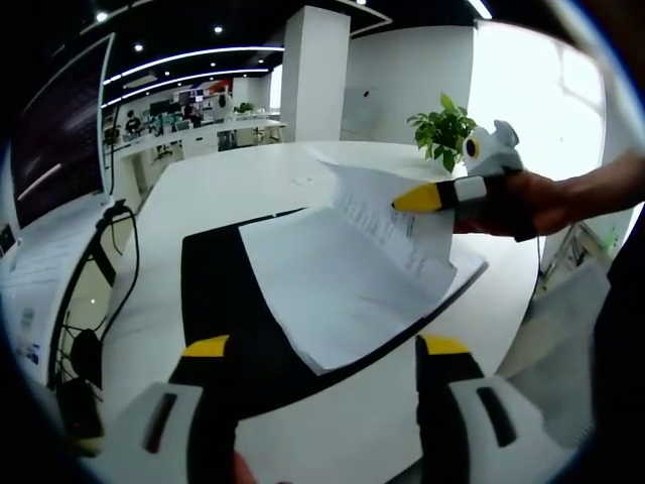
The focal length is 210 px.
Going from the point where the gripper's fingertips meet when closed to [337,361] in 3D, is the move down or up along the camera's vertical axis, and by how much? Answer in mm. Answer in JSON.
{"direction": "down", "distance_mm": 60}

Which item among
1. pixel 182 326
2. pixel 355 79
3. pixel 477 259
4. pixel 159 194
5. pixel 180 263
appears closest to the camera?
pixel 182 326

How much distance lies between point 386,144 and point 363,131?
2.16 m

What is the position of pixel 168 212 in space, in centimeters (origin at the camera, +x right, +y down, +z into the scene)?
(-37.3, -7.2, 40.4)

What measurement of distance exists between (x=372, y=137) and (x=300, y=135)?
1.16m

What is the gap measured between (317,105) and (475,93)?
6.784ft

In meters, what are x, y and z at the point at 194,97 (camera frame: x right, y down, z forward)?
(-2.879, -3.185, 3.176)

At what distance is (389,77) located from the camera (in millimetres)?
2318

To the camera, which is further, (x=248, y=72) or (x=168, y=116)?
(x=248, y=72)

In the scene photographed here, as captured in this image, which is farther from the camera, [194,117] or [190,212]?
[194,117]

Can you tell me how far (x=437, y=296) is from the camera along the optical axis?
0.25 meters

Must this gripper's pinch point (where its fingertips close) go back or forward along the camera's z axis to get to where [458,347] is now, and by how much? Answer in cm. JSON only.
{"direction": "back", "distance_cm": 3.0}

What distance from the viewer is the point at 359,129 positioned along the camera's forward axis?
124.13 inches

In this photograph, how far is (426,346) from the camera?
0.307ft

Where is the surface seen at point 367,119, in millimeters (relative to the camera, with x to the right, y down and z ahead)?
(674, -1960, 2943)

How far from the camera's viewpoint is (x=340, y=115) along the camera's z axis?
107.40 inches

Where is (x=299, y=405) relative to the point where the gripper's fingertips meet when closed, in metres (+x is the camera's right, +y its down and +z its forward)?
(-0.026, 0.089, 0.034)

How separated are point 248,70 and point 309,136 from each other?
5.33m

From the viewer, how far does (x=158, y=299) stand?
8.56 inches

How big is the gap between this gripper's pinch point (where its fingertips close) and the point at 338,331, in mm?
108

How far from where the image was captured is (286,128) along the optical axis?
2.72 m

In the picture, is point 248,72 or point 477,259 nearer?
point 477,259

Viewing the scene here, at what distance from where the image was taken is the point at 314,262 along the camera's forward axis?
0.30 metres

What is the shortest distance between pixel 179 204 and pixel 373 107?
10.677 ft

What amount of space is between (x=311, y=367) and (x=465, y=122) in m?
1.06

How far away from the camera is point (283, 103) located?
2576 millimetres

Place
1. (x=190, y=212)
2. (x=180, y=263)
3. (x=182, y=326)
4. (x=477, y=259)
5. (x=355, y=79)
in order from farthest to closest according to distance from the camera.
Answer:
1. (x=355, y=79)
2. (x=190, y=212)
3. (x=477, y=259)
4. (x=180, y=263)
5. (x=182, y=326)
